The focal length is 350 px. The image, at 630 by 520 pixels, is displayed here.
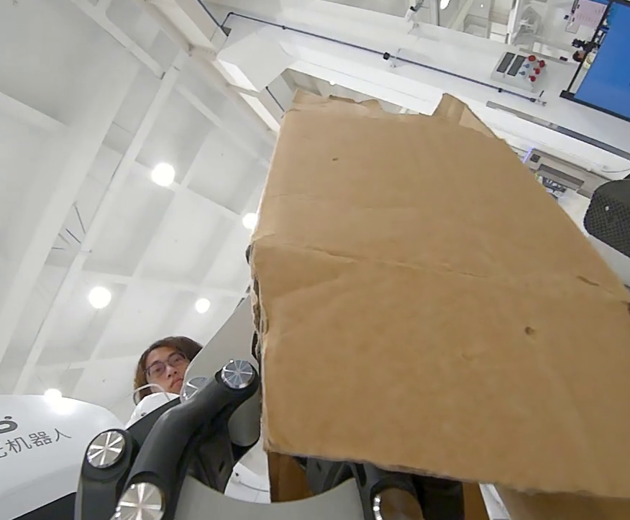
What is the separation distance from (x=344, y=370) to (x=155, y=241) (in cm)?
343.5

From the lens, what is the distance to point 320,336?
65 millimetres

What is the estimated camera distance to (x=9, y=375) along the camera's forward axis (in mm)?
2414

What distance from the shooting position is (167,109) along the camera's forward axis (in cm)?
271.5

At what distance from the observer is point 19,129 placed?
196.8cm

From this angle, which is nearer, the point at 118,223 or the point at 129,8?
the point at 129,8

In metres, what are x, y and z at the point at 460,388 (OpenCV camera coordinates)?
(0.025, 0.023, 0.063)

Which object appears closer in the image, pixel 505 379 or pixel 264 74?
pixel 505 379

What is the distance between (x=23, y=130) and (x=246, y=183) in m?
2.09

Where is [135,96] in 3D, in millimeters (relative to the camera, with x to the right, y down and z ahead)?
(-1351, -1222, 2480)

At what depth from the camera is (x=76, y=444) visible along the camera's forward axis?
0.24 meters

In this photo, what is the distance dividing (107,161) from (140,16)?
105.0 cm

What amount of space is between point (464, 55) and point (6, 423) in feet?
11.03

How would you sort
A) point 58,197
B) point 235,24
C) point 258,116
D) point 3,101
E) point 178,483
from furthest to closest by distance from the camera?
point 258,116, point 235,24, point 58,197, point 3,101, point 178,483

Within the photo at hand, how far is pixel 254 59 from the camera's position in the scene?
262.7cm

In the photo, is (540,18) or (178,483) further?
(540,18)

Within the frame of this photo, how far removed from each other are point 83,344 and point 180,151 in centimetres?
193.5

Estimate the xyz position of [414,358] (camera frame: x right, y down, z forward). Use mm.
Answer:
(18, 18, 65)

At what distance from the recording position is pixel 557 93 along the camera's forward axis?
292.0cm

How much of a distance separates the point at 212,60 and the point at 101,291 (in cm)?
213.9

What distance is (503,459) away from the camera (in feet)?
0.18

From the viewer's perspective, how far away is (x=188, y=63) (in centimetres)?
271.9

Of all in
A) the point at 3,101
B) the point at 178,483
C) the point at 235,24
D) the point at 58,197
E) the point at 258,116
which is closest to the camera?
the point at 178,483
